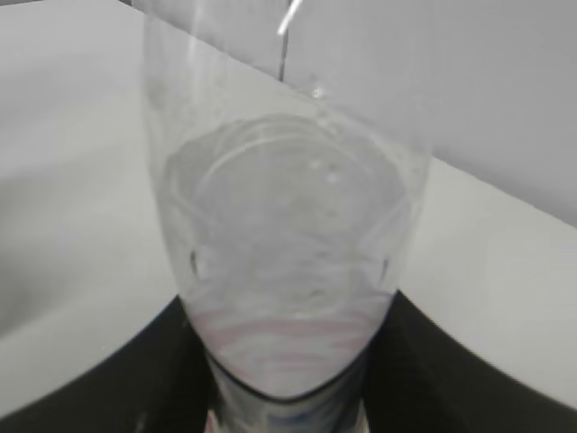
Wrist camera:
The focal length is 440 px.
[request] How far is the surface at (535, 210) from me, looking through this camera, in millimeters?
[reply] 386 millimeters
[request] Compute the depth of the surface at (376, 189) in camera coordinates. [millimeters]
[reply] 381 millimeters
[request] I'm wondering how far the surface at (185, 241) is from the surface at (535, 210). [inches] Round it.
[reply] 12 inches
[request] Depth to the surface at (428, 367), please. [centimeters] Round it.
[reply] 7 centimeters
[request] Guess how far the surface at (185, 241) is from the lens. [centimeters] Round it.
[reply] 32 centimeters
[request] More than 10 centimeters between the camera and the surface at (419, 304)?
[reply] yes
